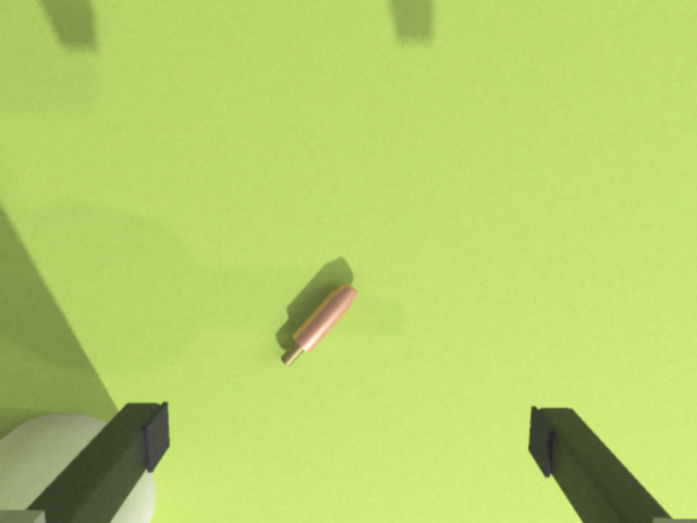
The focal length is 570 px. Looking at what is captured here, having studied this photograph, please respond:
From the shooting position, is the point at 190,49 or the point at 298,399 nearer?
the point at 190,49

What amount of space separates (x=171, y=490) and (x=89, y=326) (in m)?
0.08

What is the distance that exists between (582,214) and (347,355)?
0.11 meters

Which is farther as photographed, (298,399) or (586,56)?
(298,399)

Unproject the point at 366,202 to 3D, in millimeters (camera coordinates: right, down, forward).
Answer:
(7, -24, 225)

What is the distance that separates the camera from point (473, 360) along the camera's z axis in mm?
238

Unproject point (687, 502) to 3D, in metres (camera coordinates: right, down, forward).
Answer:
(0.151, 0.107, 0.252)

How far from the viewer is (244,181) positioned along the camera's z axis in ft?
0.73

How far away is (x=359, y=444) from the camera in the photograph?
0.801 ft

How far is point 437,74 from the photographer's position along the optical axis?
216 mm

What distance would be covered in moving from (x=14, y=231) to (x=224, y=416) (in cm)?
11.3

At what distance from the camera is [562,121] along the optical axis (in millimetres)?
220

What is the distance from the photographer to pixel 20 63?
0.21 meters

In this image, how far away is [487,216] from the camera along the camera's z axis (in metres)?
0.23

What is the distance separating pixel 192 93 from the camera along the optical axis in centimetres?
21.6
